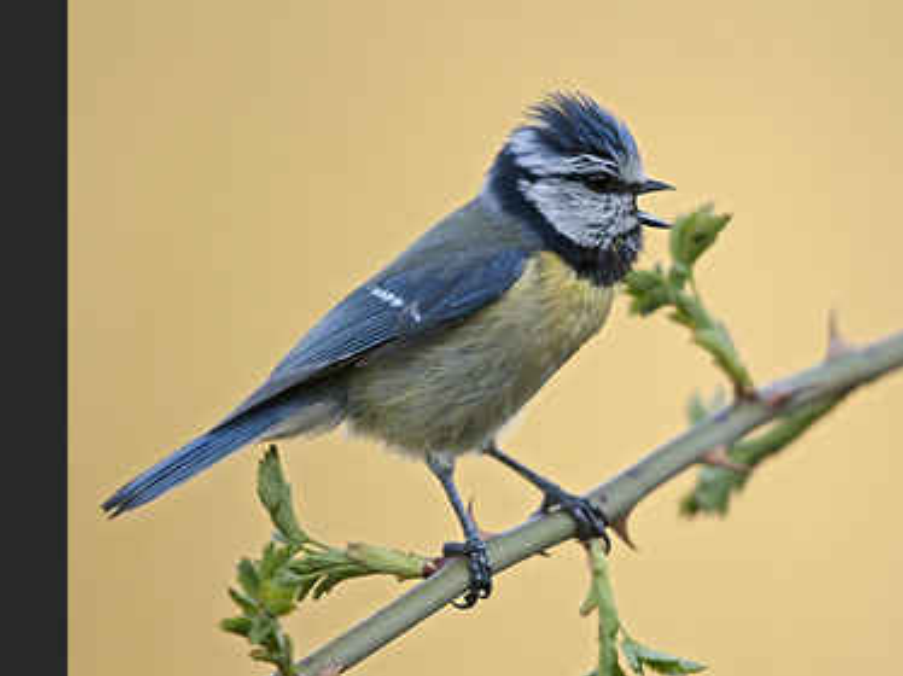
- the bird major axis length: 0.106 m
